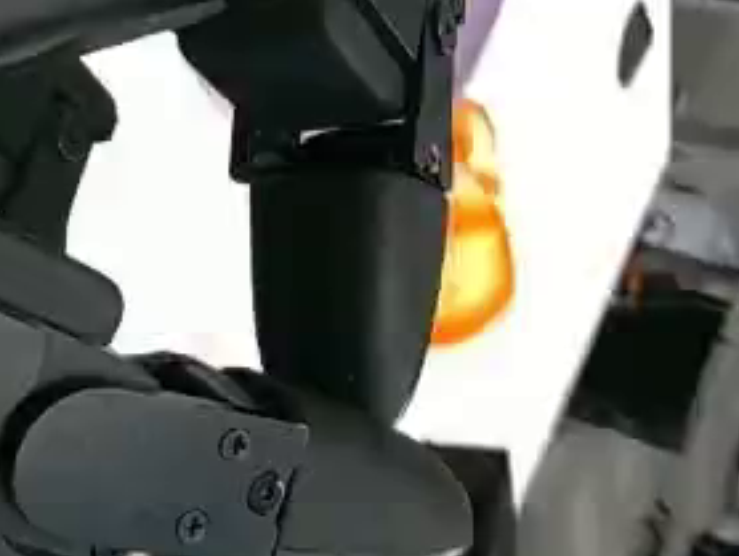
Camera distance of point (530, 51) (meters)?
0.528
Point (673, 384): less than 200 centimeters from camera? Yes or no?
no
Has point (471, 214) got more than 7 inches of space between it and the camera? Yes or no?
yes
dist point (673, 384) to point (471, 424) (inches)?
75.4
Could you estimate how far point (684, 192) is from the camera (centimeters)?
234.8
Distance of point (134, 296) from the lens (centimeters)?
29.8
